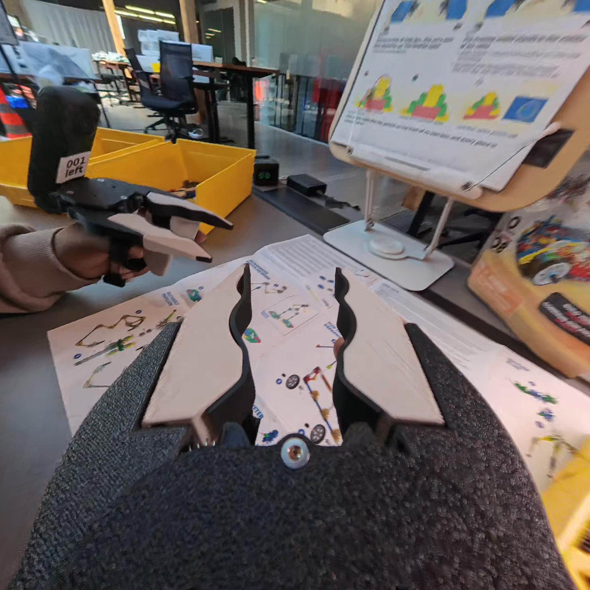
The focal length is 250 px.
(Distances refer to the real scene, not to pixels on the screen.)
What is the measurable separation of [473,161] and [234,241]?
387 mm

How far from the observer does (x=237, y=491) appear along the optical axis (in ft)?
0.152

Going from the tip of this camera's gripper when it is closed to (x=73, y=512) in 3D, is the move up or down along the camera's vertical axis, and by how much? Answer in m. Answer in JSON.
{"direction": "down", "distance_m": 0.055}

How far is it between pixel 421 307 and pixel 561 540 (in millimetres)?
287

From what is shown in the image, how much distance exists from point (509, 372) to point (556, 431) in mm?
66

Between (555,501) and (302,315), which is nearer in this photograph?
(555,501)

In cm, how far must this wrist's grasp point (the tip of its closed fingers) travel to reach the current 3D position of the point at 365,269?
31.9

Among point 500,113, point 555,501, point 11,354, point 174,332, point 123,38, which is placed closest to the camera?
point 174,332

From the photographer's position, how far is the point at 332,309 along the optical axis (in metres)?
0.358

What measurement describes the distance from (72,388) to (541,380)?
1.698 feet

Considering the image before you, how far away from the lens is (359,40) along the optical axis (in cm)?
367.0

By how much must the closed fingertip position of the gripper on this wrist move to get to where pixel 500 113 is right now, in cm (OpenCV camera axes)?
(24.4, -20.1, 14.1)

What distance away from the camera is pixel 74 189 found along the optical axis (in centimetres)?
25.0

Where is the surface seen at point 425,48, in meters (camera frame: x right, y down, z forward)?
(0.179, -0.339, 0.340)

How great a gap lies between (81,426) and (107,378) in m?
0.246

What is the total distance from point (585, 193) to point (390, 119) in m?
0.262

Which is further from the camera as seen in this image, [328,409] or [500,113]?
[500,113]

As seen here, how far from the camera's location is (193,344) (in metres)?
0.083

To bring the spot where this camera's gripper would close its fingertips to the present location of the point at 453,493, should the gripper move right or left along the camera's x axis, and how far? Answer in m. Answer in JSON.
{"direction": "right", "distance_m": 0.030}

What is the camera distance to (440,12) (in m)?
0.325

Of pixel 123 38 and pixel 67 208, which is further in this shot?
pixel 123 38

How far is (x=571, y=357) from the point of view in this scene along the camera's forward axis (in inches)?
11.76

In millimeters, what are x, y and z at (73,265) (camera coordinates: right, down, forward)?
(-253, -33, 282)

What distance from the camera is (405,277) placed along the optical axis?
1.423 ft

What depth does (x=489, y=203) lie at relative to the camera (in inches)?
12.42

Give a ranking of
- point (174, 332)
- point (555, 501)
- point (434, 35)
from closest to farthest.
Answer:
point (174, 332) < point (555, 501) < point (434, 35)

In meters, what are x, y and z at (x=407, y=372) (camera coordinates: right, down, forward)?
(0.034, 0.023, 0.074)
